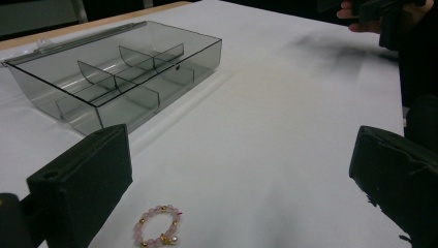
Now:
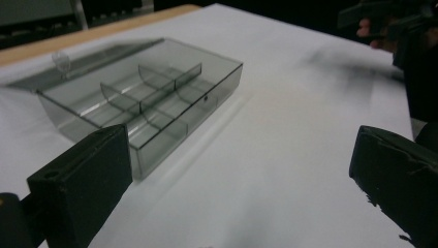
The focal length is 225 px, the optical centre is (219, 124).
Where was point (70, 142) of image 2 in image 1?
[44, 114]
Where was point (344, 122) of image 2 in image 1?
[328, 96]
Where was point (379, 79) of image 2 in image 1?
[369, 58]
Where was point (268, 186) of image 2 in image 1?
[241, 152]
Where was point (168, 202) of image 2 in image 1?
[135, 165]
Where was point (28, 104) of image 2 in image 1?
[7, 83]
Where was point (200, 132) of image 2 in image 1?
[177, 105]
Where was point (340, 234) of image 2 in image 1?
[313, 194]
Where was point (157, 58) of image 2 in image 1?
[139, 40]
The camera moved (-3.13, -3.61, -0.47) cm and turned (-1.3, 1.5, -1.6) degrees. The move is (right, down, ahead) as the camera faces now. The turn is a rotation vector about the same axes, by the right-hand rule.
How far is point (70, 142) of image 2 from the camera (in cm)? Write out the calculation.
Match in image 1: (44, 114)
Lens distortion: small
With the camera's turn undone = (44, 114) rotated by (1.3, -1.5, 1.6) degrees = (34, 104)
Disparity in y = 104 - 142 = -38 px
Pixels from centre = 104 - 124 = -20 px
Depth = (focal length · move down - pixels from centre · move ahead) / disparity = (225 · (-3.61) - (-20) · (-0.47)) / (-38) = (-812.25 - 9.4) / (-38) = -821.65 / (-38) = 21.6 cm
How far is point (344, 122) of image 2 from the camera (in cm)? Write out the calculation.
Match in image 1: (328, 96)
Lens distortion: small
With the camera's turn undone = (328, 96) rotated by (1.3, -1.5, 1.6) degrees = (322, 94)
Disparity in y = 94 - 122 = -28 px
Pixels from centre = 94 - 124 = -30 px
Depth = (focal length · move down - pixels from centre · move ahead) / disparity = (225 · (-3.61) - (-30) · (-0.47)) / (-28) = (-812.25 - 14.1) / (-28) = -826.35 / (-28) = 29.5 cm
